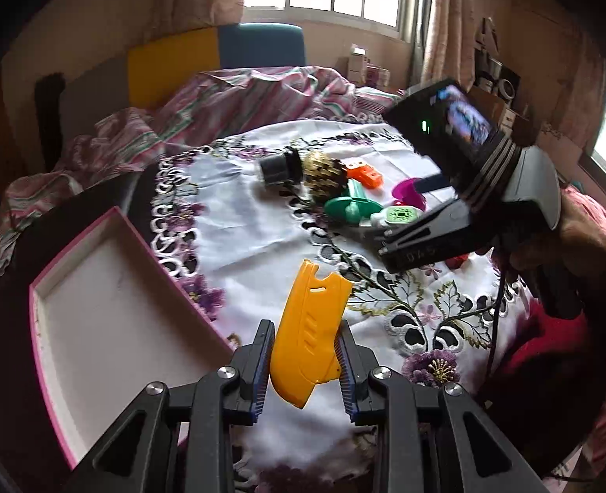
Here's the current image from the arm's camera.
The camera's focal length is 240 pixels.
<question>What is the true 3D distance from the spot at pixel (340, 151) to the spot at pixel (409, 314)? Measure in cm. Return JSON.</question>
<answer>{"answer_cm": 34.6}</answer>
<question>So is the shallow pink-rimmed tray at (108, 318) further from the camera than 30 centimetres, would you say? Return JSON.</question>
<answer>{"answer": false}</answer>
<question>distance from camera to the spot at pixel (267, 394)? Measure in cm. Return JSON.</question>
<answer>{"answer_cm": 15.3}</answer>
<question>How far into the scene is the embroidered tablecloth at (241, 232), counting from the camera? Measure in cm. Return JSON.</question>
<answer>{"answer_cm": 27.7}</answer>
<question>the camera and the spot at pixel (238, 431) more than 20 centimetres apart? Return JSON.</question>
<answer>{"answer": false}</answer>
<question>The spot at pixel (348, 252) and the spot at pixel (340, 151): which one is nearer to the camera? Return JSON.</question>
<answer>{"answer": "spot at pixel (348, 252)"}</answer>
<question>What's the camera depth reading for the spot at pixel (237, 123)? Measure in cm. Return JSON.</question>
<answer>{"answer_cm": 59.5}</answer>
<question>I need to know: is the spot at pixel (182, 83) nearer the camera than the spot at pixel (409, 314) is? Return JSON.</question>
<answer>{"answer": false}</answer>
